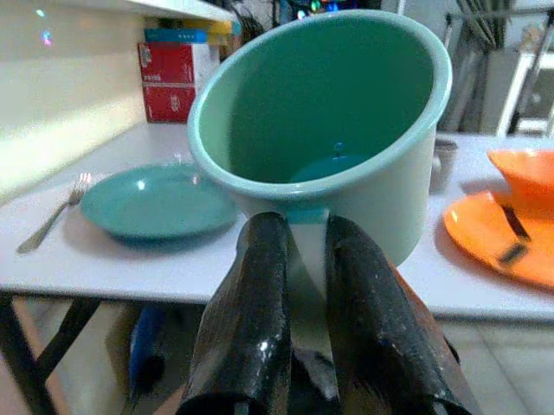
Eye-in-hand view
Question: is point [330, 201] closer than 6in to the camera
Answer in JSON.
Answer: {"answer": true}

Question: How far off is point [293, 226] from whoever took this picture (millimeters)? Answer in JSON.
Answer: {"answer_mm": 91}

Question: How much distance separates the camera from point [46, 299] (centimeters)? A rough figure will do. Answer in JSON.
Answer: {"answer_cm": 35}

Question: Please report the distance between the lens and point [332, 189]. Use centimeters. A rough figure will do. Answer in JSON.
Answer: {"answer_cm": 9}

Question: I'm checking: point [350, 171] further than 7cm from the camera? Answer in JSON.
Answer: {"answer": true}

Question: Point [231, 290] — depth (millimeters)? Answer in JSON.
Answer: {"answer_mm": 64}

